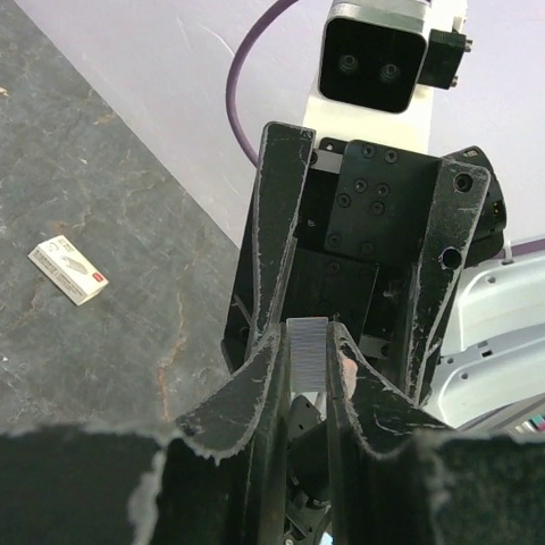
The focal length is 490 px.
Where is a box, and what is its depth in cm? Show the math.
Position in the image: (57, 258)
Edge pixels: (42, 243), (95, 296)
Size in pixels = √((95 - 42)² + (296 - 243)²) = 75 px
Actual size ≈ 5.8 cm
Distance = focal length · actual size / size in pixels = 490 · 5.8 / 75 = 37.9 cm
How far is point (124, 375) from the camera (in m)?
0.383
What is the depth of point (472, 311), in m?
0.334
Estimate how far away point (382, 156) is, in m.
0.209
